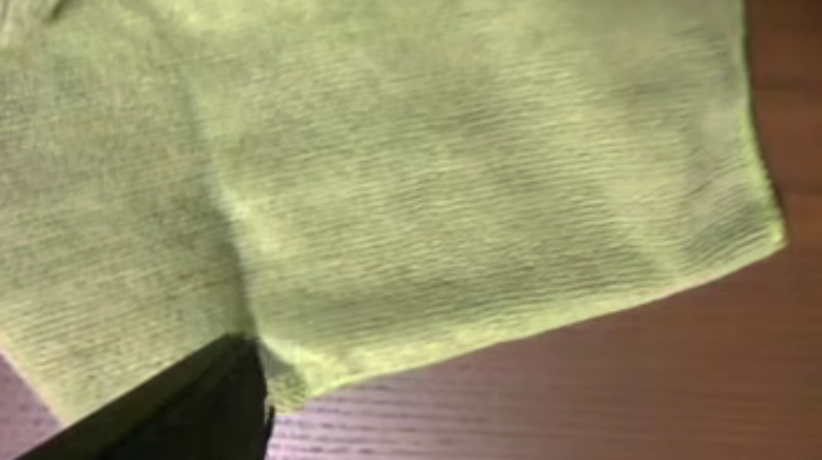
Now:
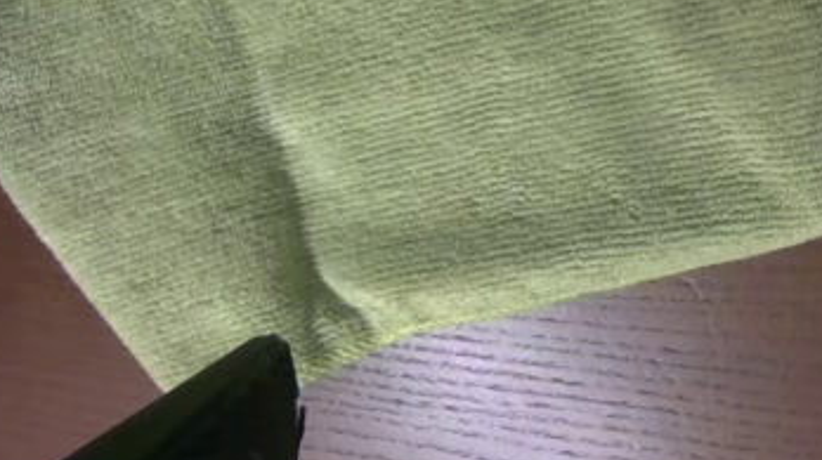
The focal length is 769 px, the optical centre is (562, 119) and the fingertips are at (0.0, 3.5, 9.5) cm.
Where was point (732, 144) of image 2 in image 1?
[619, 224]
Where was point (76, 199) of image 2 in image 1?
[18, 270]
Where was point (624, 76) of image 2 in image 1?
[538, 171]
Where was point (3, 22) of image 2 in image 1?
out of view
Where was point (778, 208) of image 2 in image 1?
[652, 271]
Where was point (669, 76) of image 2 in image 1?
[573, 172]
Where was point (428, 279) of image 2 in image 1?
[370, 335]
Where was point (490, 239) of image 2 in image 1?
[424, 300]
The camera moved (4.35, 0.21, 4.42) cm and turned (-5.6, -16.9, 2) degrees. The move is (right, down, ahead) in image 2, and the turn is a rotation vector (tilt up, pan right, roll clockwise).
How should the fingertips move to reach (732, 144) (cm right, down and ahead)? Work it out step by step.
In image 1: (619, 224)
Lens distortion: small
Without the rotation = (619, 224) rotated by (5.6, 16.9, -2) degrees = (860, 146)
Shift in x = 860 − 732 = 128 px
Pixels from centre = 860 − 562 = 298 px
Depth = (focal length × move right − pixels from centre × move ahead) / shift = (769 × 4.35 − 298 × 4.42) / 128 = (3345.15 − 1317.16) / 128 = 2027.99 / 128 = 15.8 cm
Right of the camera = (x − centre x) × depth / focal length = (732 − 562) × 15.8 / 769 = 3.5 cm
Down from the camera = (y − centre y) × depth / focal length = (144 − 119) × 15.8 / 769 = 0.5 cm
Offset = (right, down, depth) − fingertips = (3.5, 0.5, 15.8) − (0.0, 3.5, 9.5) = (3.5, -3.0, 6.3) cm
Would the fingertips close on that exact spot? no
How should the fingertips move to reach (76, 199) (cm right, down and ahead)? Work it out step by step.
In image 1: (18, 270)
Lens distortion: small
Without the rotation = (18, 270) rotated by (5.6, 16.9, -2) degrees = (315, 190)
Shift in x = 315 − 76 = 239 px
Pixels from centre = 315 − 562 = -247 px
Depth = (focal length × move right − pixels from centre × move ahead) / shift = (769 × 4.35 − (-247) × 4.42) / 239 = (3345.15 − (-1091.74)) / 239 = 4436.89 / 239 = 18.6 cm
Right of the camera ≈ -11.9 cm
Down from the camera ≈ 2.0 cm
Offset = (right, down, depth) − fingertips = (-11.9, 2.0, 18.6) − (0.0, 3.5, 9.5) = (-11.9, -1.5, 9.1) cm
Would the fingertips close on that exact spot? no
